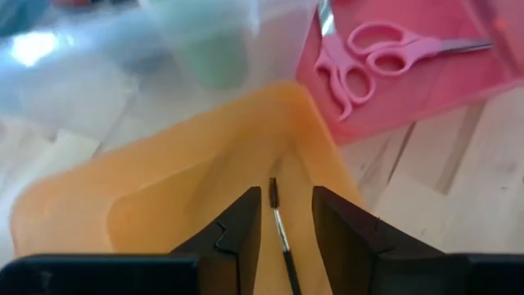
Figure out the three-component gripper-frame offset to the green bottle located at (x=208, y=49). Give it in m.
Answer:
Left 0.06 m; up 0.06 m; forward 0.16 m.
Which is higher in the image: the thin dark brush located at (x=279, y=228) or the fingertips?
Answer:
The fingertips.
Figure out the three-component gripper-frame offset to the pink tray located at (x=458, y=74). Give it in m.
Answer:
Right 0.16 m; up 0.04 m; forward 0.14 m.
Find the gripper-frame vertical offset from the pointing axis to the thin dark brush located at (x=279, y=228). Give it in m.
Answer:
Down 0.07 m.
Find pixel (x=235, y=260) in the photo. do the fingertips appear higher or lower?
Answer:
Higher.
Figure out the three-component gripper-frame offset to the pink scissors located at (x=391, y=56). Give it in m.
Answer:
Right 0.10 m; up 0.05 m; forward 0.14 m.
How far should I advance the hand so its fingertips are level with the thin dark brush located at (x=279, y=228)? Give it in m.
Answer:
0.08 m.
